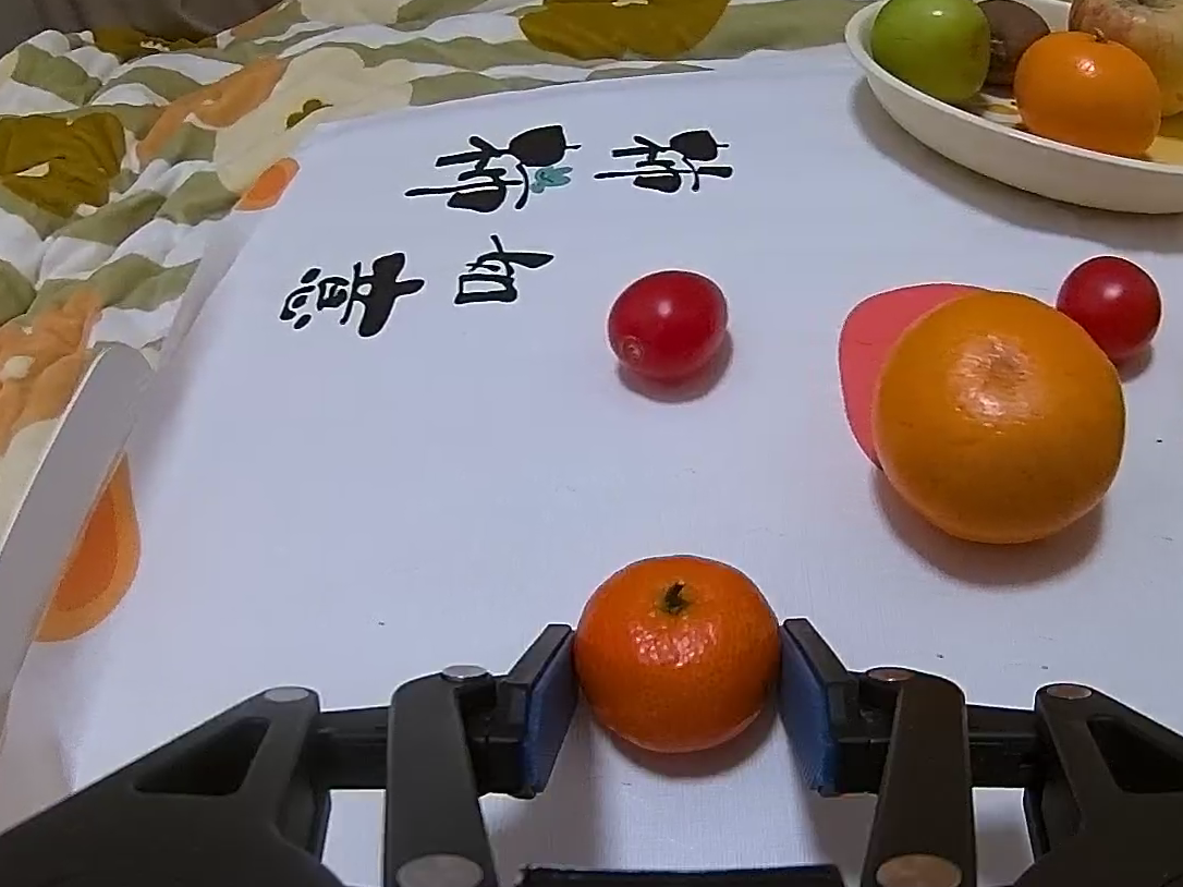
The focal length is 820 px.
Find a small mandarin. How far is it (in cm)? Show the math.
Position in the image: (678, 652)
Edge pixels: (574, 659), (779, 651)
Size in the image = √((779 − 574)² + (659 − 651)²) = 205 px
True size ≈ 3.6 cm
Distance from the camera = focal length × true size ÷ size in the image = 820 × 3.6 ÷ 205 = 14.4 cm
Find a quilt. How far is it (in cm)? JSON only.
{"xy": [93, 161], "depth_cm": 77.1}
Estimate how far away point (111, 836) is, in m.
0.06
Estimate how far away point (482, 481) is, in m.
0.20
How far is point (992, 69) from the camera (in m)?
0.32
